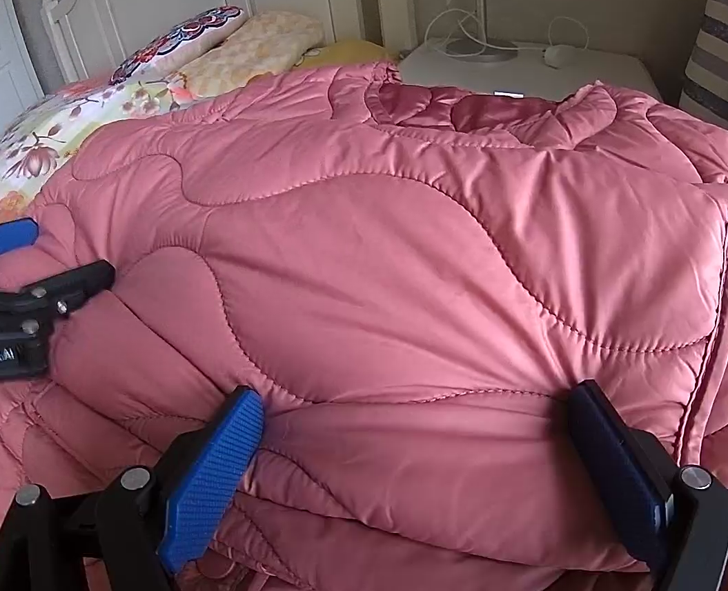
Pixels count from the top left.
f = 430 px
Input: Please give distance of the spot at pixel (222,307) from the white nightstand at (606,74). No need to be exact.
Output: 79 cm
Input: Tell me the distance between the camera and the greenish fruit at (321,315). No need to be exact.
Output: I can't find the greenish fruit in this picture.
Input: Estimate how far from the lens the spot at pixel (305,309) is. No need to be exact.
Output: 12 cm
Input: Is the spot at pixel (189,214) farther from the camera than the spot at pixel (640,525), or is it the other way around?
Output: The spot at pixel (189,214)
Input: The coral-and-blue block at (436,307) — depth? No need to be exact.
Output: The camera can't see the coral-and-blue block from here.
